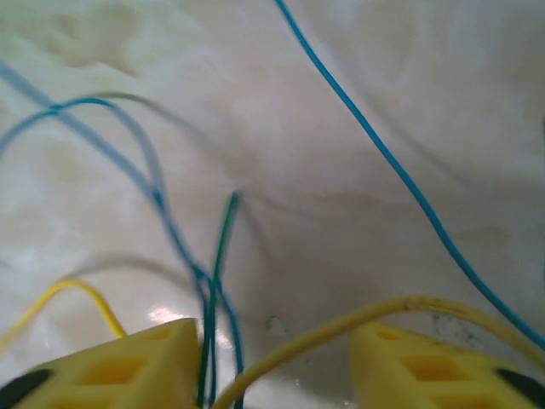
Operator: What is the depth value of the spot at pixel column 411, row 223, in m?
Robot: 0.099 meters
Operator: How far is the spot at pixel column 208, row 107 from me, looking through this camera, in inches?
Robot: 4.6 inches
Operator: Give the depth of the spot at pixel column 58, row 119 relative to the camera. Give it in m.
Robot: 0.134 meters
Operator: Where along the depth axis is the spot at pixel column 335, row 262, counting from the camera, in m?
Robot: 0.105 meters
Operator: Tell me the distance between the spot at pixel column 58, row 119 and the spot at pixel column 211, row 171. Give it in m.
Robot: 0.072 meters
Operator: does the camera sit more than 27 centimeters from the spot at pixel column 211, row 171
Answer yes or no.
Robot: no
